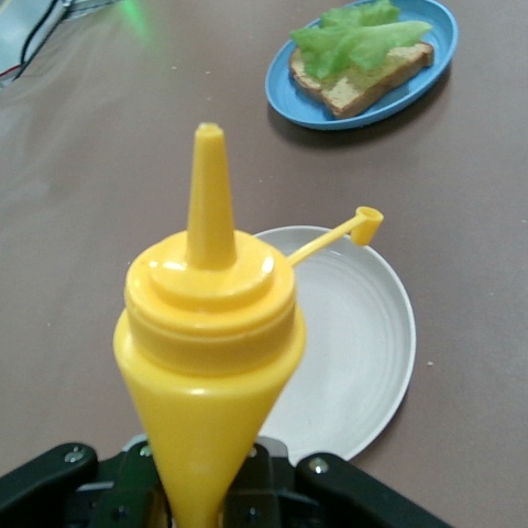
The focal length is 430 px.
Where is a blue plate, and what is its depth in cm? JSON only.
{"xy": [303, 110], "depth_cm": 46.5}
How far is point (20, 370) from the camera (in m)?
0.446
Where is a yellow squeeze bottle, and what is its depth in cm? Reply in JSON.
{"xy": [209, 334], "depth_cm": 8.7}
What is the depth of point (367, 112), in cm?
42.8
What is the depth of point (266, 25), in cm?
59.7
